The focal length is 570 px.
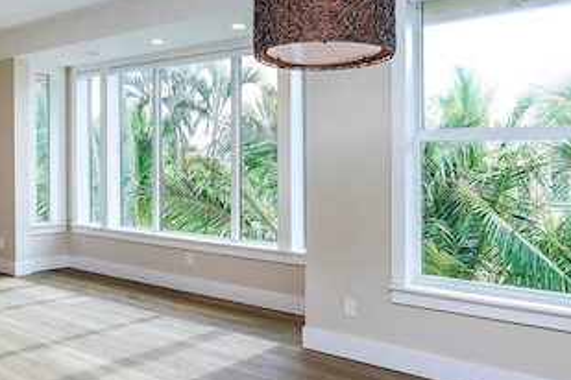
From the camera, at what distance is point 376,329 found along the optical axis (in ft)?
11.8

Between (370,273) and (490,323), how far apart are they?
0.73 metres

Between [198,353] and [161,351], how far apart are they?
245 millimetres

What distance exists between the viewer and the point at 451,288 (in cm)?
345

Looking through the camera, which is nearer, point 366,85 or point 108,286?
point 366,85

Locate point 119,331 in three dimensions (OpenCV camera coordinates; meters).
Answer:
(-1.23, 1.03, 4.11)

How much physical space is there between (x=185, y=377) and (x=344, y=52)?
80.5 inches

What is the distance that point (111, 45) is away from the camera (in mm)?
5321

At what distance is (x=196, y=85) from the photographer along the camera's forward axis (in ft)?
18.3

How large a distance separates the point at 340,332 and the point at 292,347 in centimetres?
36

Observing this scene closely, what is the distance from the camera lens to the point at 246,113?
522 cm

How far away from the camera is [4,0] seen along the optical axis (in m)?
4.82

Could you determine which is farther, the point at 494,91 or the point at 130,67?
the point at 130,67

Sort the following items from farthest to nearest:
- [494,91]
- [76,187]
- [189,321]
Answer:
[76,187] → [189,321] → [494,91]

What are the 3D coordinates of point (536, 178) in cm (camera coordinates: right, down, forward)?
(137, -7, 330)

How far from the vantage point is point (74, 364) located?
135 inches

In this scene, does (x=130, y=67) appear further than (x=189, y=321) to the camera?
Yes

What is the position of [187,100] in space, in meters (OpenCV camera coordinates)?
(-1.00, -0.91, 5.67)

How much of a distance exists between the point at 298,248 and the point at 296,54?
8.66ft

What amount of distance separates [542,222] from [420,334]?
0.93 metres

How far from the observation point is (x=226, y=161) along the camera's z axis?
5.42 meters

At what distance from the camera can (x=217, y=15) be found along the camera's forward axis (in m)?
4.31

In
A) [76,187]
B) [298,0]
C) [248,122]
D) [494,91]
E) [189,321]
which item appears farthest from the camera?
[76,187]
